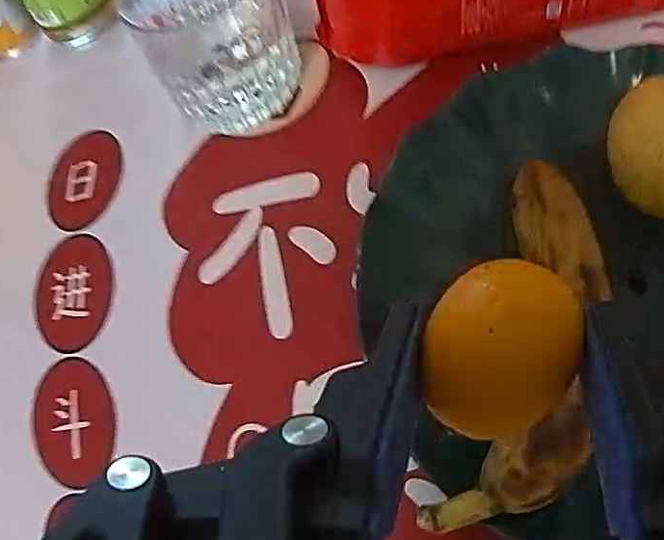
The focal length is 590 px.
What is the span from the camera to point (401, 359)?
10.0 cm

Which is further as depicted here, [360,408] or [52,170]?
[52,170]

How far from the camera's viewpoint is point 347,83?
1.012 ft

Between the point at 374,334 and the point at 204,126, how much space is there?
0.520 ft

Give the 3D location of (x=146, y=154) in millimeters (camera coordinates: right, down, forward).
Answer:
(-106, -59, 318)

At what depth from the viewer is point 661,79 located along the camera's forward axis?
8.01 inches

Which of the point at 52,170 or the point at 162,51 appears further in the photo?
the point at 52,170

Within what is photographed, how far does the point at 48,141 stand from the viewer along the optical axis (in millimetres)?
340

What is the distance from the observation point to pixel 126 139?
32.5 cm

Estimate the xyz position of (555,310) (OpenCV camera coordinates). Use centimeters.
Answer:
(4.1, 0.8, 10.5)

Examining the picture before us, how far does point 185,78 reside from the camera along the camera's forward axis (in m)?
0.28

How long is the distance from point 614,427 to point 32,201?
13.27 inches

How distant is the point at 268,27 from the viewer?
0.27 metres

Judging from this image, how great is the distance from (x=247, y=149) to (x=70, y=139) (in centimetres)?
12.4

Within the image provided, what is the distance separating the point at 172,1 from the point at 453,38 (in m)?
0.16

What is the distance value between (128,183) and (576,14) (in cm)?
26.1

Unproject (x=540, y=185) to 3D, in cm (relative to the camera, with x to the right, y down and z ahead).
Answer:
(8.3, -3.3, 22.5)

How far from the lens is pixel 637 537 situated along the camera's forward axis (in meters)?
0.06

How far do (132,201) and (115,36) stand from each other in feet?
0.45

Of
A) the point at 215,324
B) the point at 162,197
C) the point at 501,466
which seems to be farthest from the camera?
the point at 162,197

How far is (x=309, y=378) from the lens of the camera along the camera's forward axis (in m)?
0.25

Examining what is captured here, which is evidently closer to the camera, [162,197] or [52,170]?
[162,197]

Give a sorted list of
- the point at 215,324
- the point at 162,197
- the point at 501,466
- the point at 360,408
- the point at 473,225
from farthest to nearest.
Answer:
the point at 162,197 > the point at 215,324 > the point at 473,225 > the point at 501,466 > the point at 360,408
